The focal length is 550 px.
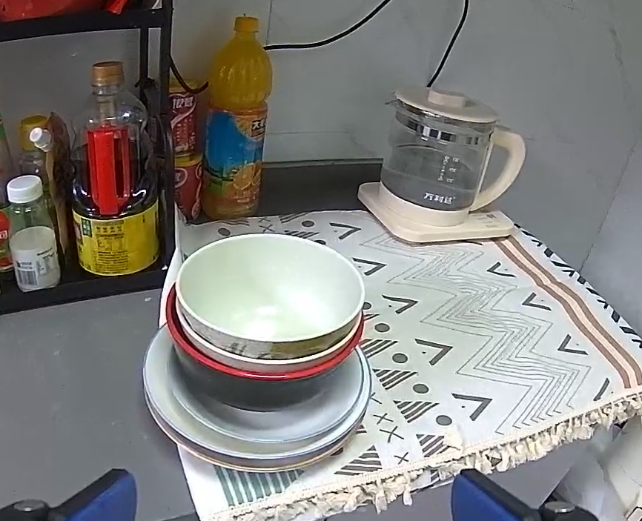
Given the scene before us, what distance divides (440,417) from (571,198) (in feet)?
2.966

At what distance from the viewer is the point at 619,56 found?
40.14 inches

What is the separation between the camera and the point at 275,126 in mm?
814

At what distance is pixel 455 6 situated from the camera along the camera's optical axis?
0.812m

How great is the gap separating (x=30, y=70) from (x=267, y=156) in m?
0.380

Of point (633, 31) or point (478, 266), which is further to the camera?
point (633, 31)

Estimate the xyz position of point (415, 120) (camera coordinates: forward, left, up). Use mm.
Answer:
(729, -128, 193)

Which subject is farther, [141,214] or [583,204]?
[583,204]

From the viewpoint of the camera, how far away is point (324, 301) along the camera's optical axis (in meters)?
0.482

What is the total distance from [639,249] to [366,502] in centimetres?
111.2

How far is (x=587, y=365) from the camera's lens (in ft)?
2.031

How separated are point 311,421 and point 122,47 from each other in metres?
0.513

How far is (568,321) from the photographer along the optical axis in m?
0.688

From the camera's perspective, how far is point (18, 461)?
0.398 m

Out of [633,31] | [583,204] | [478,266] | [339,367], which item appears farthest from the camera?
[583,204]

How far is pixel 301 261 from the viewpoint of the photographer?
498 mm

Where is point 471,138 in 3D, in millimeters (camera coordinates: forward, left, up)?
(728, -206, 172)

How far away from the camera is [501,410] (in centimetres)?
53.7

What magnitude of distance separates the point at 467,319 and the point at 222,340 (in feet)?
1.198

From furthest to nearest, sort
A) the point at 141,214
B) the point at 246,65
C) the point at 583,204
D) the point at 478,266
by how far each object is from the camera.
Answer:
the point at 583,204
the point at 478,266
the point at 246,65
the point at 141,214

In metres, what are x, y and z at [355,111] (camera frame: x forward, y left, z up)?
(0.856, -0.055, 0.238)

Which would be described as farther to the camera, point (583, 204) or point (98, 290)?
point (583, 204)

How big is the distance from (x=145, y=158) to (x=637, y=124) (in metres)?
1.157
